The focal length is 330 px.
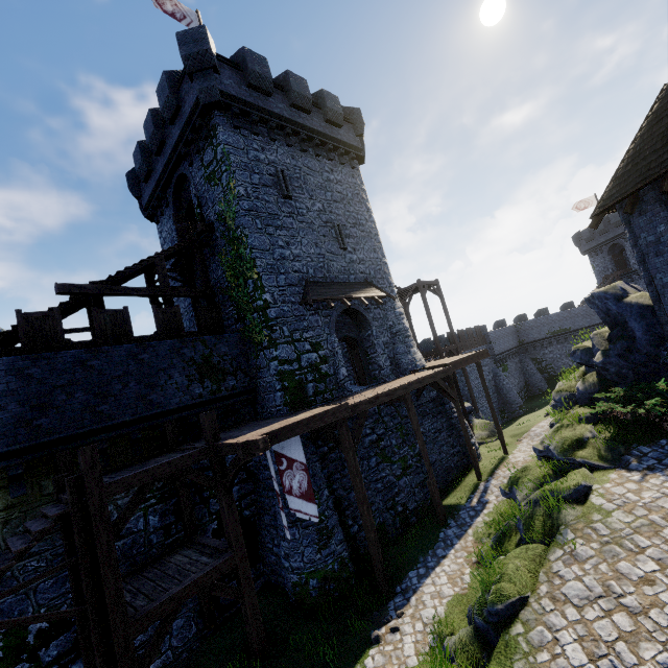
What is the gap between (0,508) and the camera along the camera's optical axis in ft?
29.3

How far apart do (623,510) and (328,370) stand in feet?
34.7

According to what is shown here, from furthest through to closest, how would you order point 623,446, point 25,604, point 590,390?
point 590,390, point 623,446, point 25,604

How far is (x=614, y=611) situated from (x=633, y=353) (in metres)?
10.0

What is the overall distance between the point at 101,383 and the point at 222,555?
21.6 ft

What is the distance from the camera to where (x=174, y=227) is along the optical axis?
19062 mm

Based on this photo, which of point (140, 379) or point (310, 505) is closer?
point (310, 505)

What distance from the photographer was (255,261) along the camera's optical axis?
14.3 metres

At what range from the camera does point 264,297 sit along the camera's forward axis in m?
14.1

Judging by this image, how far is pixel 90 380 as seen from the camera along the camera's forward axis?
10695 mm

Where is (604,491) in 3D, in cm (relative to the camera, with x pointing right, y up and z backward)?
(700, -406, -863)

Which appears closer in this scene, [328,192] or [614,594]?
[614,594]

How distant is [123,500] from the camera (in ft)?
35.7

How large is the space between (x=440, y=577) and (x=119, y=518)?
9.42 m

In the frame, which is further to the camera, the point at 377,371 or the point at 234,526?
the point at 377,371

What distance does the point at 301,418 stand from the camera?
10641mm

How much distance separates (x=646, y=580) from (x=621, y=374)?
8.49 metres

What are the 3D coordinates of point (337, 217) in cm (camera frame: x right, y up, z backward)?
(20, 651, -1869)

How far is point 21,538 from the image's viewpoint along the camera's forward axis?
24.8 ft

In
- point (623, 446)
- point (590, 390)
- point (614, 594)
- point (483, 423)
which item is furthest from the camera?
point (483, 423)

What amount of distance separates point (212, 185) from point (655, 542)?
61.9ft

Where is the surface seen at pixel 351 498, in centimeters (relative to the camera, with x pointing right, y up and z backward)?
(67, -643, -1305)

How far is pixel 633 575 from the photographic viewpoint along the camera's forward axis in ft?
20.9
